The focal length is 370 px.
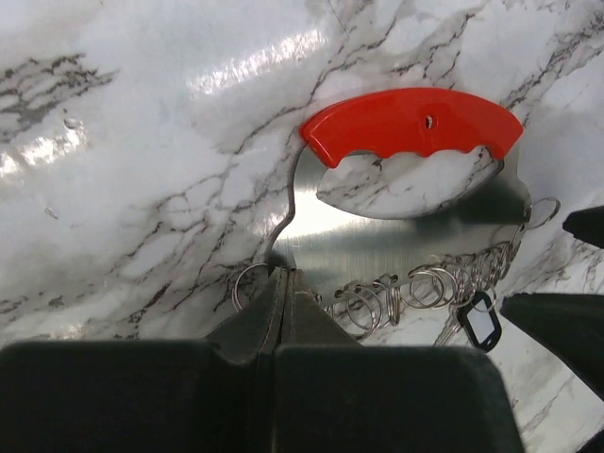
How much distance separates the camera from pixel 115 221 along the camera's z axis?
0.127 meters

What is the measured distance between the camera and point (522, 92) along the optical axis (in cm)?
18.6

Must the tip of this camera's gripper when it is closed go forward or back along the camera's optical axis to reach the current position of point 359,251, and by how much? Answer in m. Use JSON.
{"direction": "forward", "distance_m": 0.020}

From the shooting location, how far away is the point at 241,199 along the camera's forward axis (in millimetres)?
142

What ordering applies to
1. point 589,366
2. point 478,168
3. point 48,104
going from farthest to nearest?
point 478,168 > point 589,366 > point 48,104

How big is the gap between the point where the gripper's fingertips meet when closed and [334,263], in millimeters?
26

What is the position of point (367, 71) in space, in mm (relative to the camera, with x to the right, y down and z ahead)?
(26, -65, 150)

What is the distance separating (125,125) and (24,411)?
0.109 metres

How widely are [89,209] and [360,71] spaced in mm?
113

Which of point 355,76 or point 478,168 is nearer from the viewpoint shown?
point 355,76

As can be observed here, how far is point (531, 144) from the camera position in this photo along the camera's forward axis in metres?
0.197

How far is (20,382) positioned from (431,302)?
0.191 m

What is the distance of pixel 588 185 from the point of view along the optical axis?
226 mm

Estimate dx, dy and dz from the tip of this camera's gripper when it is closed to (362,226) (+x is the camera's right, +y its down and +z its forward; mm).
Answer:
(32, -21, 17)

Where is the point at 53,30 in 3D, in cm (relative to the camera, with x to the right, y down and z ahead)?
(-7.4, -5.9, 10.7)

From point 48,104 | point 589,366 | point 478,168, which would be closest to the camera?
point 48,104

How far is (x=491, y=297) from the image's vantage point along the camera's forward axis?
214mm

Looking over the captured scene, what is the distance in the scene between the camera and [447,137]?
167 mm

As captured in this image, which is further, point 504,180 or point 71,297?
point 504,180

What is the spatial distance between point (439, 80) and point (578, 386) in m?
0.269

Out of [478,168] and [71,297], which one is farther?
[478,168]

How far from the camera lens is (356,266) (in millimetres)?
170

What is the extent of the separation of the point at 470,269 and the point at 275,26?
0.154 m

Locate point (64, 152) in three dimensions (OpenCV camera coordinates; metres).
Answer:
(-0.076, -0.025, 0.116)

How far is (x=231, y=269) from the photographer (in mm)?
148

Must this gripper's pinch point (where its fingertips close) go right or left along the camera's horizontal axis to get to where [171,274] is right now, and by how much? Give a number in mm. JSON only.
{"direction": "left", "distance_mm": 44}

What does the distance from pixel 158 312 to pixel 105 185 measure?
51mm
